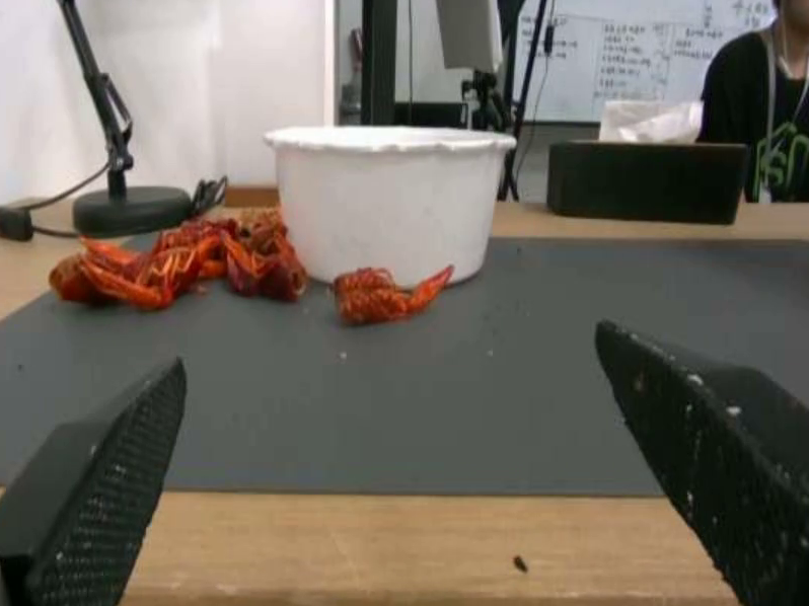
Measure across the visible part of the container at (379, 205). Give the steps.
Actual size ≈ 17.8 cm
Edges: (281, 202), (492, 210)
Size in pixels = √((492 - 281)² + (210 - 202)²) = 211 px
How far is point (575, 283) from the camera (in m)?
0.429
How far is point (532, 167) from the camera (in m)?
2.588
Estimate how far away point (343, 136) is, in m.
0.547
